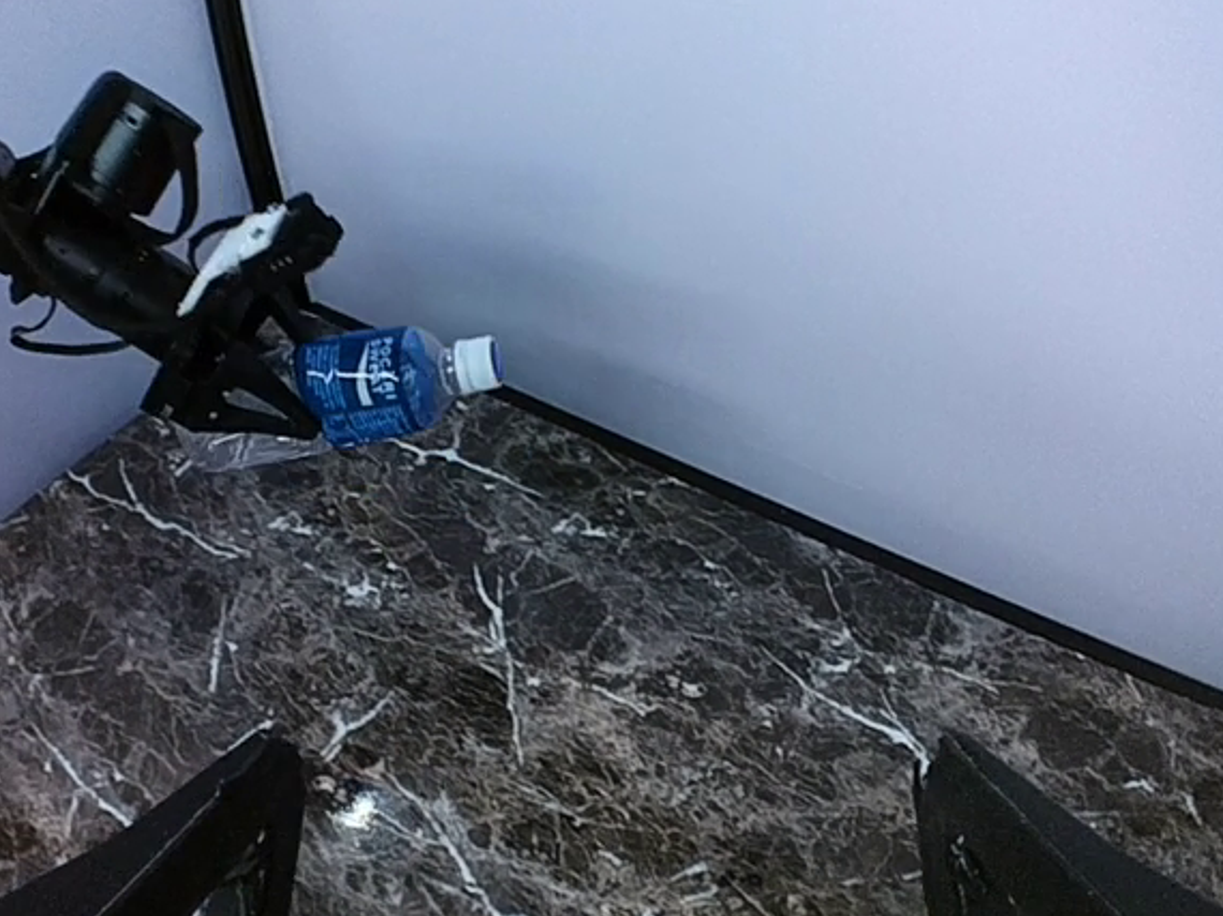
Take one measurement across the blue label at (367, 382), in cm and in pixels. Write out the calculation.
True size ≈ 6.0 cm
Edge pixels: (358, 334), (379, 439)
Apparent size = √((379 - 358)² + (439 - 334)²) = 107 px
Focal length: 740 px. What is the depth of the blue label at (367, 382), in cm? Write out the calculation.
Distance from the camera = focal length · true size / apparent size = 740 · 6.0 / 107 = 41.5 cm
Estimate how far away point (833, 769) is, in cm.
42.7
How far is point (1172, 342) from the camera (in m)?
0.35
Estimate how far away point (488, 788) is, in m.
0.42
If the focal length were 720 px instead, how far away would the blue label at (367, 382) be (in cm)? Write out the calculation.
Distance from the camera = focal length · true size / apparent size = 720 · 6.0 / 107 = 40.4 cm
